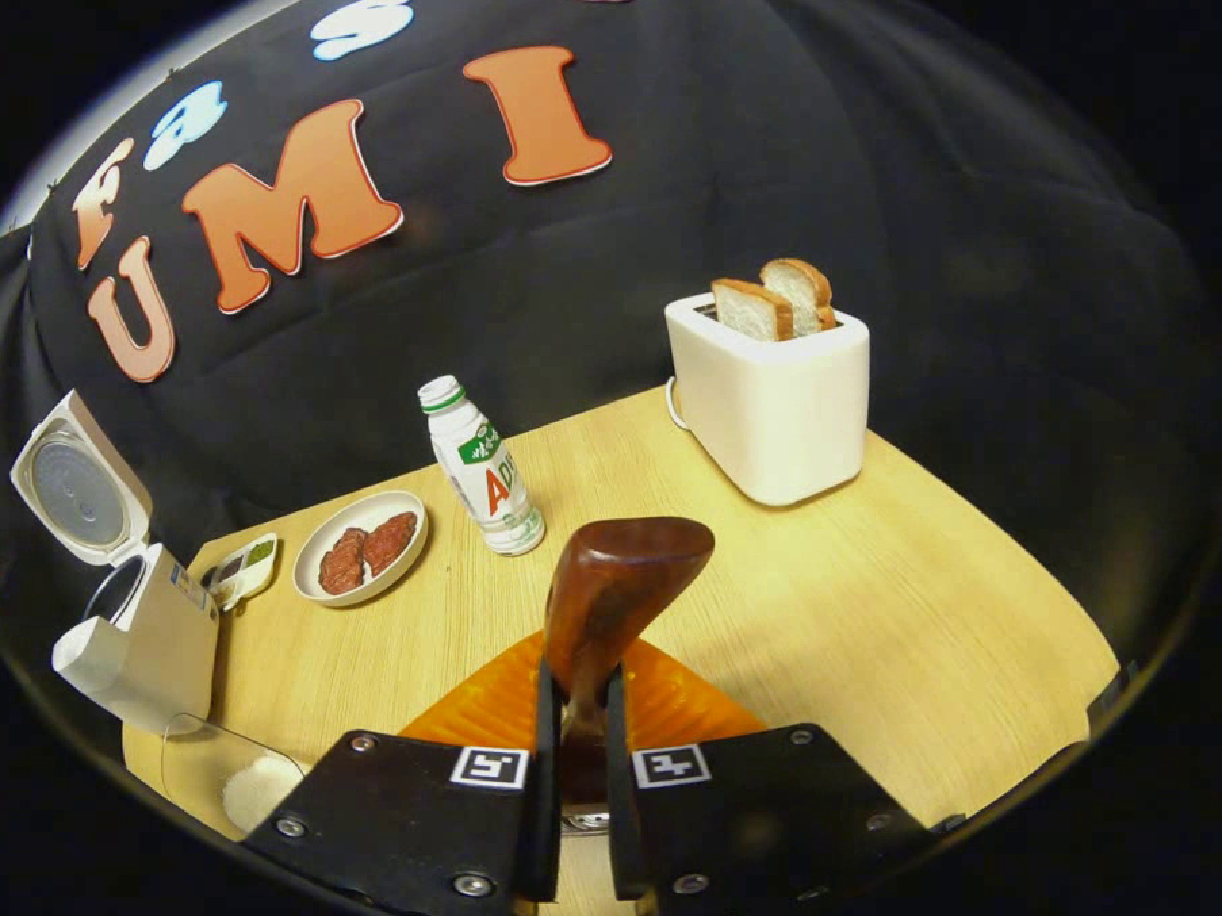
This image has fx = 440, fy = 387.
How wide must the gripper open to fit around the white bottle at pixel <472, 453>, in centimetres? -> ~5.9 centimetres.
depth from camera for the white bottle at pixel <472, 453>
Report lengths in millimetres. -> ~355 millimetres.
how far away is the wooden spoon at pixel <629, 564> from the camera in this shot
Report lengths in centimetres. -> ~7.8 centimetres.
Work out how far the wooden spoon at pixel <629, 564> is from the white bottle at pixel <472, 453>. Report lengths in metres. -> ~0.293 metres.
